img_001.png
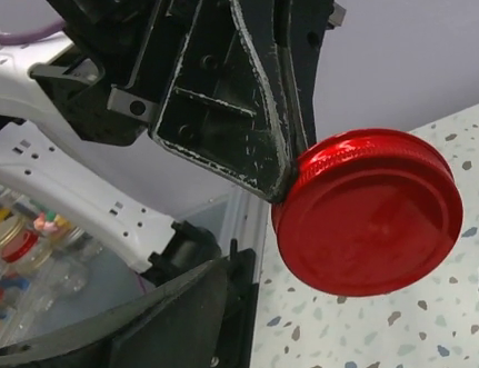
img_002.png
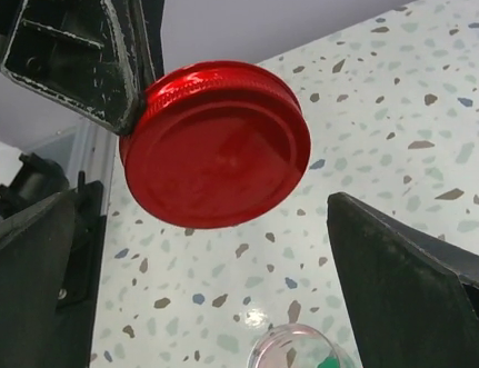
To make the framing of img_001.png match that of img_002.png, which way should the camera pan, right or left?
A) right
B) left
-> A
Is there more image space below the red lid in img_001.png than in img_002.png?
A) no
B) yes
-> A
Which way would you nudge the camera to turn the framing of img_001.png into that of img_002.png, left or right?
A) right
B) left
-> A
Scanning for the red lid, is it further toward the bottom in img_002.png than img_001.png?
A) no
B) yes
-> A
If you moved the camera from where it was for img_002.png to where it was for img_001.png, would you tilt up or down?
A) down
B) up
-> B
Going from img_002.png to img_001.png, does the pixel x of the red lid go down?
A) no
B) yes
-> A
